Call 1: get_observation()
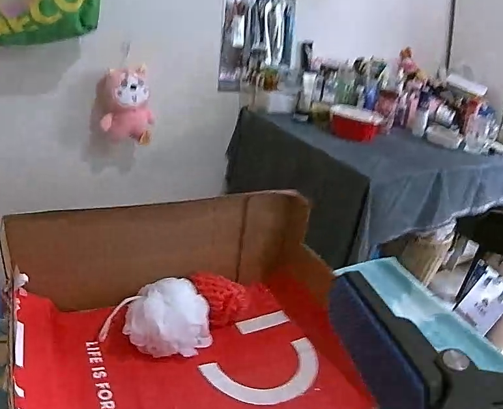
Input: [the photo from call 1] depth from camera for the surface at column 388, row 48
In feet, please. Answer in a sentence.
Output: Judging by eye, the surface at column 388, row 48 is 5.5 ft from the camera.
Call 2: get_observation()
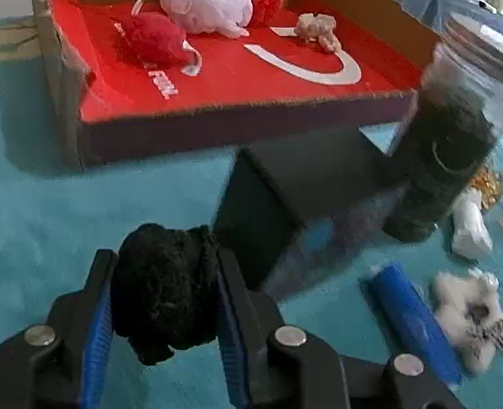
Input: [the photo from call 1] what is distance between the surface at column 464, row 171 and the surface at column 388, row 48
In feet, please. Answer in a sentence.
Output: The actual distance between the surface at column 464, row 171 and the surface at column 388, row 48 is close to 2.6 ft.
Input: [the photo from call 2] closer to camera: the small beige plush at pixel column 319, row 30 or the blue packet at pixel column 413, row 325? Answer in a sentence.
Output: Comparing the small beige plush at pixel column 319, row 30 and the blue packet at pixel column 413, row 325, the smaller distance from the camera belongs to the blue packet.
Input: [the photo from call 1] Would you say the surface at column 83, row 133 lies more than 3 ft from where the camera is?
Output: Yes
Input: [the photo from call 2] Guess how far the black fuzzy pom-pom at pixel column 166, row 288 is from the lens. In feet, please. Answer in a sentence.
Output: The black fuzzy pom-pom at pixel column 166, row 288 has a depth from the camera of 0.3 ft.
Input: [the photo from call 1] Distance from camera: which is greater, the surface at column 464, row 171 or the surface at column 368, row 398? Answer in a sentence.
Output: From the camera's viewpoint, the farther of the surface at column 464, row 171 and the surface at column 368, row 398 is the surface at column 464, row 171.
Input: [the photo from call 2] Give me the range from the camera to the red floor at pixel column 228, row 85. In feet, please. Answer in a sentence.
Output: The estimated depth of the red floor at pixel column 228, row 85 from the camera is 1.0 ft.
